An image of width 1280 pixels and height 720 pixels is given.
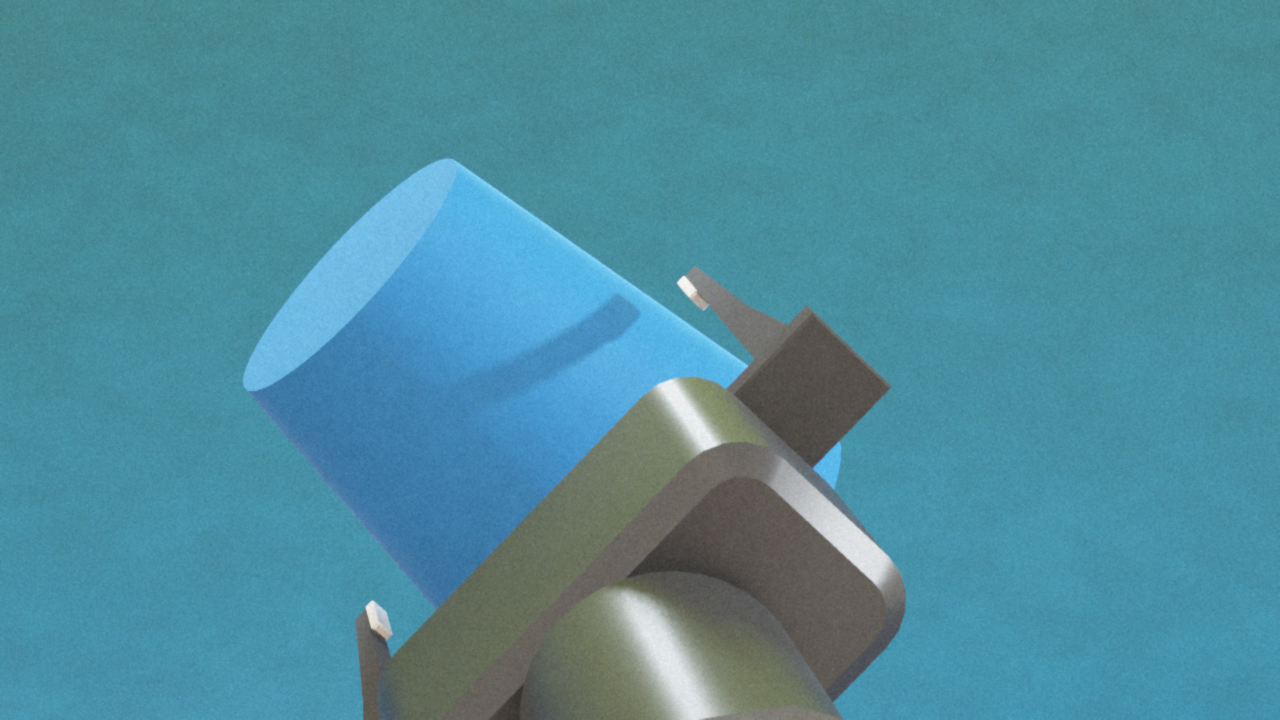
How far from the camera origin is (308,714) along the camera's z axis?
7.285 feet

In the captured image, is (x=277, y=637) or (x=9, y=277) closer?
(x=277, y=637)

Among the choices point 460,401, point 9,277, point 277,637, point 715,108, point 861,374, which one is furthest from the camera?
point 715,108

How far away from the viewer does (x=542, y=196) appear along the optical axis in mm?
2695

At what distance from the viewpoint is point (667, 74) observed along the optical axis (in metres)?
2.838

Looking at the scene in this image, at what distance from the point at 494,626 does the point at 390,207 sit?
0.167 metres

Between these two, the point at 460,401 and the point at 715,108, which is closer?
the point at 460,401

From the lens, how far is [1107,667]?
226.3 cm

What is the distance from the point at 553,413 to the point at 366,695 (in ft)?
0.217

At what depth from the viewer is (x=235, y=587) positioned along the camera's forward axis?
7.609 ft

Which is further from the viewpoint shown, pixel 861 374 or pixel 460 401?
pixel 460 401

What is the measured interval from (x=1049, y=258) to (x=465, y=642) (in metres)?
2.168

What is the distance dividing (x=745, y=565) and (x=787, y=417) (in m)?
0.054

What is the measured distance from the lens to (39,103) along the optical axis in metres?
2.795

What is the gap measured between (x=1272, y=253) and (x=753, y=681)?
2.274 meters

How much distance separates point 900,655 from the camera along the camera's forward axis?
89.41 inches

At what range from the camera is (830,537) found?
19.14 inches

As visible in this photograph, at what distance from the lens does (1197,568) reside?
92.29 inches

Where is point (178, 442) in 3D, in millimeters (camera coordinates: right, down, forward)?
(-363, 65, 2444)

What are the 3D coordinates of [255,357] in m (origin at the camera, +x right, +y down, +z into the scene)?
(-0.079, -0.001, 0.641)

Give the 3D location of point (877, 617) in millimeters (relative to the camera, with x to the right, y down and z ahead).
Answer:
(38, 41, 490)

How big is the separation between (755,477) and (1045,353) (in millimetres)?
2080

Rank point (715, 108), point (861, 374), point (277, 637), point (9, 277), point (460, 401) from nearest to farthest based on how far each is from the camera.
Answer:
point (861, 374), point (460, 401), point (277, 637), point (9, 277), point (715, 108)
